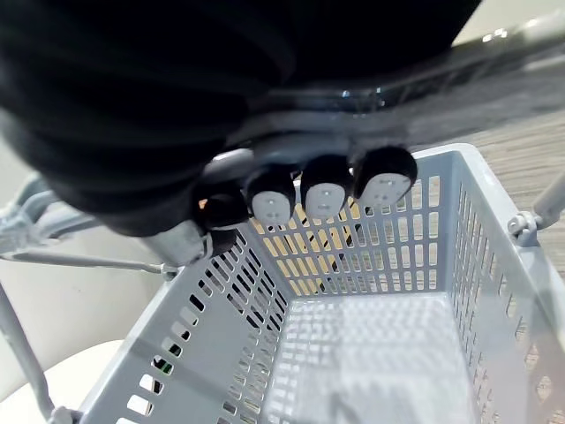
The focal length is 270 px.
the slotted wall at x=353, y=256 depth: 32.8 centimetres
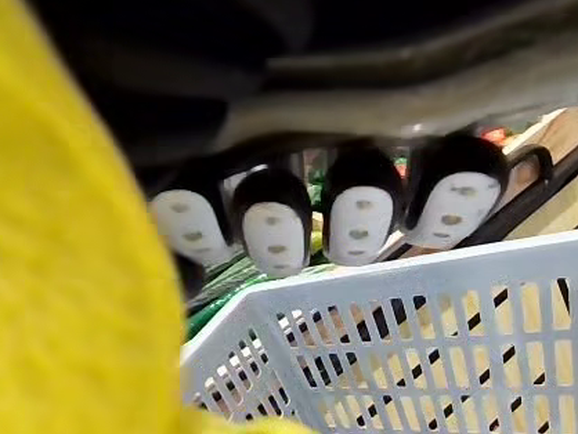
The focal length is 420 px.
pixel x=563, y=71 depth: 6.9 centimetres
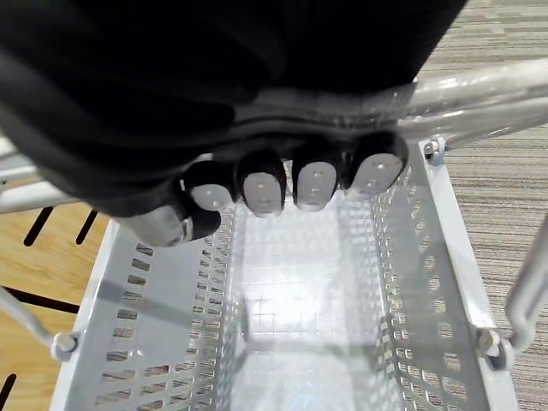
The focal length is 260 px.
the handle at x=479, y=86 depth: 6.6 centimetres
